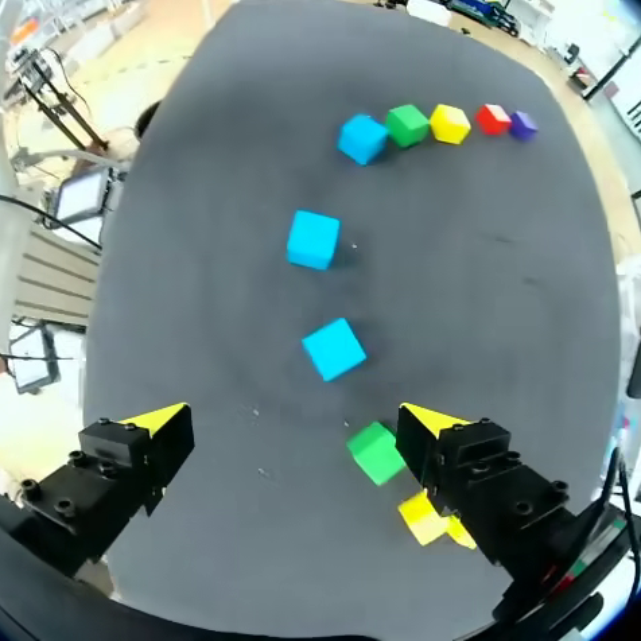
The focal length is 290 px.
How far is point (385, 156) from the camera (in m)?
0.229
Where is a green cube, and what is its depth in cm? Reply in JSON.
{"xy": [372, 446], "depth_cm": 16.6}
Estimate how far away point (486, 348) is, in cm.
20.7
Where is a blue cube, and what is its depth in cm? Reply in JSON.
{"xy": [333, 348], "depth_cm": 17.9}
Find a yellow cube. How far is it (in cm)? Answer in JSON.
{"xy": [450, 125], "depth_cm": 21.2}
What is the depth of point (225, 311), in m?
0.207
